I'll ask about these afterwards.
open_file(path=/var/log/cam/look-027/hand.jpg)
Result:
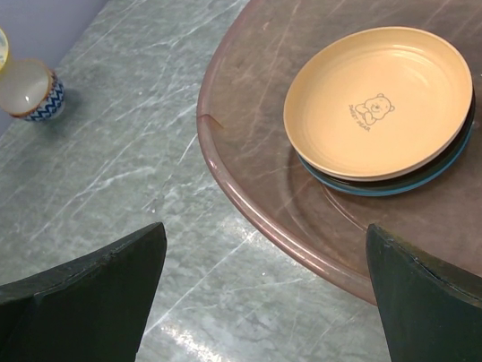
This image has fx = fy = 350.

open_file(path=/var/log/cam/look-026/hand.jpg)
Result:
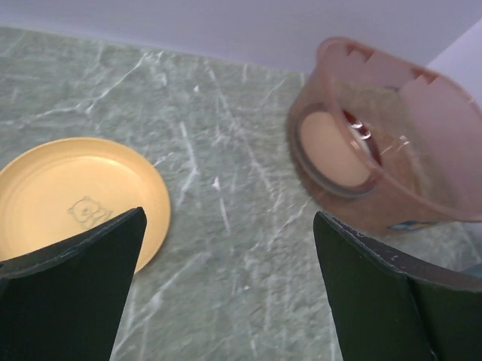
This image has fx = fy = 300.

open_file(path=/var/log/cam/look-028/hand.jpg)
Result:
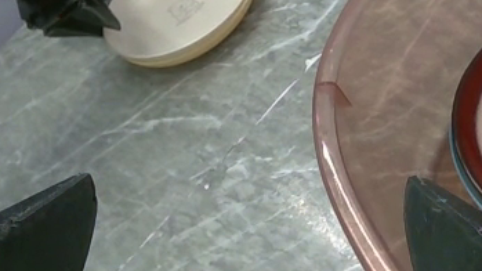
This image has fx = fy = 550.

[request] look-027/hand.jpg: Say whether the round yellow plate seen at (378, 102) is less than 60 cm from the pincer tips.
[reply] Yep
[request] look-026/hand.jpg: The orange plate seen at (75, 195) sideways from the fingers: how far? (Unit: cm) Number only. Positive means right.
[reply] -20.5
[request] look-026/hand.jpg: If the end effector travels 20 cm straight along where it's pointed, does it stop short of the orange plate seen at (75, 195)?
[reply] Nope
